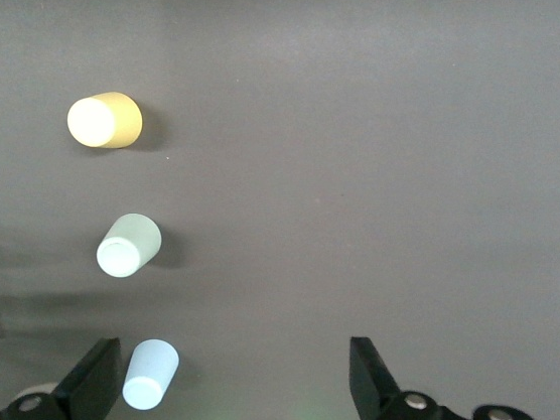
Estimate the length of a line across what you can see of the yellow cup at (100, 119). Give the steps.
Physical size ~ 10.0 cm
Edge pixels: (67, 119), (142, 119)
Size in the image = 142 - 67 = 75 px
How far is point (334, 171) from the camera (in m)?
0.56
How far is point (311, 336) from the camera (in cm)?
63.6
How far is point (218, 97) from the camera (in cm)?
53.3
